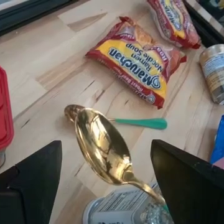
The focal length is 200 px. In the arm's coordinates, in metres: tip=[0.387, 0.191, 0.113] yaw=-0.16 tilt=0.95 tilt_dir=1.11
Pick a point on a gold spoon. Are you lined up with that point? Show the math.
Gold spoon: at (105, 152)
Spot straight below the gripper: (102, 154)
Error right in the image ≈ 0.003 m
Error up in the image ≈ 0.002 m
Image right, in the arm's axes = (cos(yaw), sin(yaw)) = (cos(-0.16), sin(-0.16)) = (0.987, -0.159)
Image up, in the arm's axes = (-sin(yaw), cos(yaw)) = (0.159, 0.987)
Move = error right × image right + error up × image up = 0.003 × (0.987, -0.159) + 0.002 × (0.159, 0.987) = (0.003, 0.001) m
New position = tip + move = (0.387, 0.191) + (0.003, 0.001) = (0.390, 0.192) m
Length of the move = √(0.003² + 0.001²) = 0.003 m
Lined up (within 0.02 m)? 0.003 < 0.02, so yes
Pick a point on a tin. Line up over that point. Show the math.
Tin: at (121, 208)
Spot straight below the gripper: (102, 154)
Error right in the image ≈ 0.038 m
Error up in the image ≈ -0.022 m
Image right, in the arm's axes = (cos(yaw), sin(yaw)) = (cos(-0.16), sin(-0.16)) = (0.987, -0.159)
Image up, in the arm's axes = (-sin(yaw), cos(yaw)) = (0.159, 0.987)
Move = error right × image right + error up × image up = 0.038 × (0.987, -0.159) + (-0.022) × (0.159, 0.987) = (0.034, -0.028) m
New position = tip + move = (0.387, 0.191) + (0.034, -0.028) = (0.421, 0.163) m
Length of the move = √(0.034² + (-0.028)²) = 0.044 m
Lined up before the move (within 0.02 m)? 0.044 ≥ 0.02, so no
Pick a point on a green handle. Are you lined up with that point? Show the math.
Green handle: at (139, 123)
Spot straight below the gripper: (102, 154)
Error right in the image ≈ 0.114 m
Error up in the image ≈ 0.101 m
Image right, in the arm's axes = (cos(yaw), sin(yaw)) = (cos(-0.16), sin(-0.16)) = (0.987, -0.159)
Image up, in the arm's axes = (-sin(yaw), cos(yaw)) = (0.159, 0.987)
Move = error right × image right + error up × image up = 0.114 × (0.987, -0.159) + 0.101 × (0.159, 0.987) = (0.129, 0.082) m
New position = tip + move = (0.387, 0.191) + (0.129, 0.082) = (0.516, 0.273) m
Length of the move = √(0.129² + 0.082²) = 0.153 m
Lined up (within 0.02 m)? 0.153 ≥ 0.02, so no
